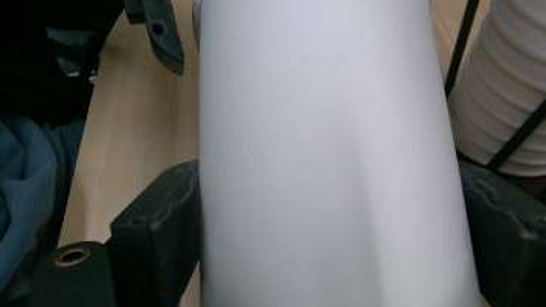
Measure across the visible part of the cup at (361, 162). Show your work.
True size: about 6.3 cm
Edge pixels: (201, 165), (457, 161)
Size in the image = sqrt((457 - 201)^2 + (165 - 161)^2) = 256 px
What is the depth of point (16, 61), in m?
0.264
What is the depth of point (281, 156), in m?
0.072
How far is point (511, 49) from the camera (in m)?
0.166
